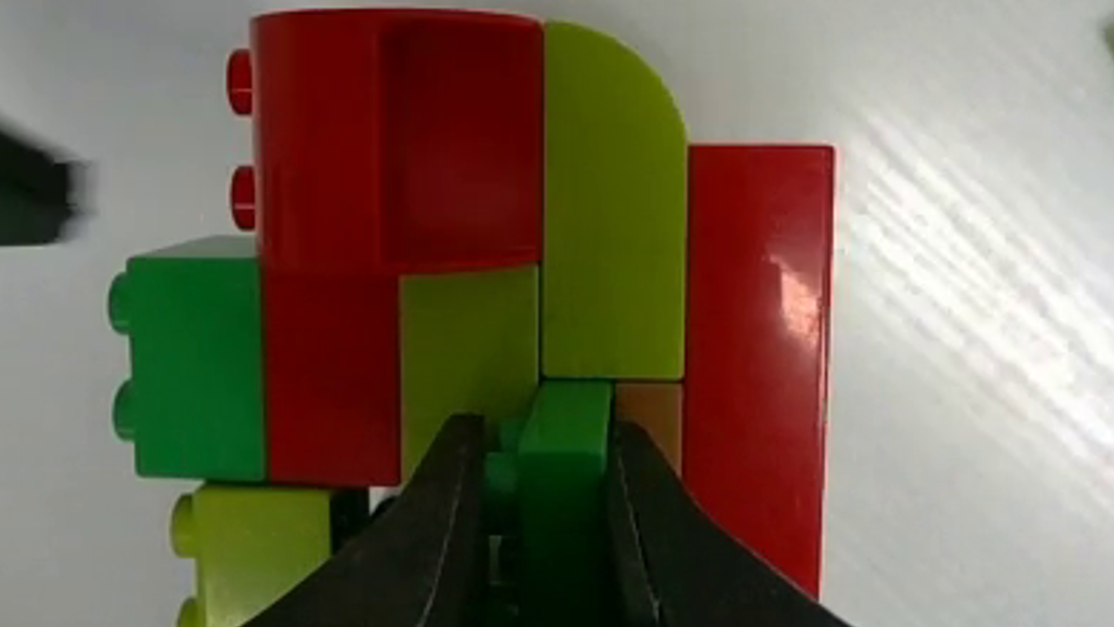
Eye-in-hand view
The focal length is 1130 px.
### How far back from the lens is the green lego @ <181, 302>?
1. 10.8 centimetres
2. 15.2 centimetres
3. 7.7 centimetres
2.

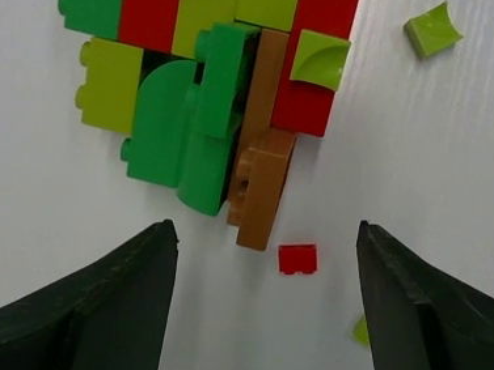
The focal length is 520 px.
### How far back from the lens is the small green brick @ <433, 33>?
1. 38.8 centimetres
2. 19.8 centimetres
2.

